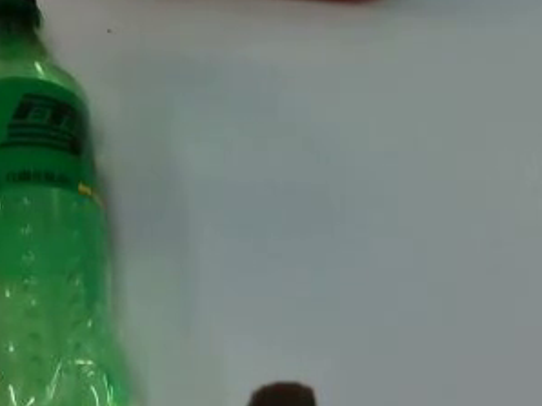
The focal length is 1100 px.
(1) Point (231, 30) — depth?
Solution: approximately 563 mm
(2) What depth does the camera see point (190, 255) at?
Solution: approximately 481 mm
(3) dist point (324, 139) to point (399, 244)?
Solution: approximately 69 mm
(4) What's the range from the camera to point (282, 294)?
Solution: approximately 465 mm
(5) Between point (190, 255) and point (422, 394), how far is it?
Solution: approximately 117 mm
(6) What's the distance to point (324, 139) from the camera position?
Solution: approximately 515 mm
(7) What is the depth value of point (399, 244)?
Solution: approximately 475 mm
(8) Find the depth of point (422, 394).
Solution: approximately 432 mm
